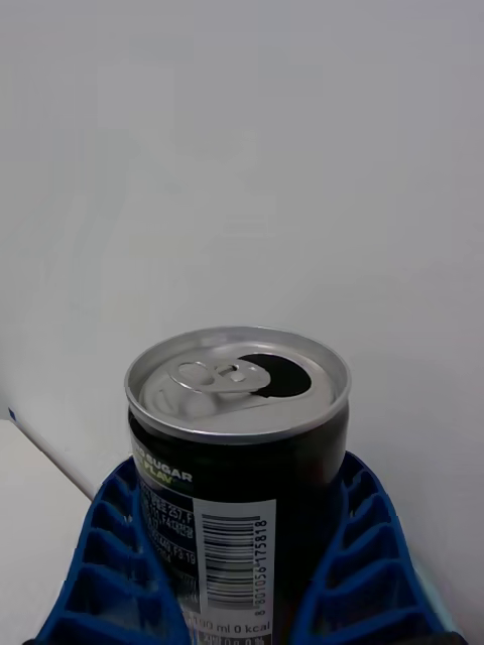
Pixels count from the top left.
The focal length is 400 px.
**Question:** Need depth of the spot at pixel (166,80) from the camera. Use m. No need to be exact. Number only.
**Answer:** 0.24

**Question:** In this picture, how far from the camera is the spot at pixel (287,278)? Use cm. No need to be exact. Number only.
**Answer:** 22

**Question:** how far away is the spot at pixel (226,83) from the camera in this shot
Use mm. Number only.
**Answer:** 211

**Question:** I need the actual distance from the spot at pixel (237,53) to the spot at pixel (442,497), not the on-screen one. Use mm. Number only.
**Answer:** 249

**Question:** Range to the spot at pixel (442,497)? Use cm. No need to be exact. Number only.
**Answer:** 20

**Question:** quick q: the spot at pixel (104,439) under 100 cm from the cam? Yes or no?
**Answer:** yes

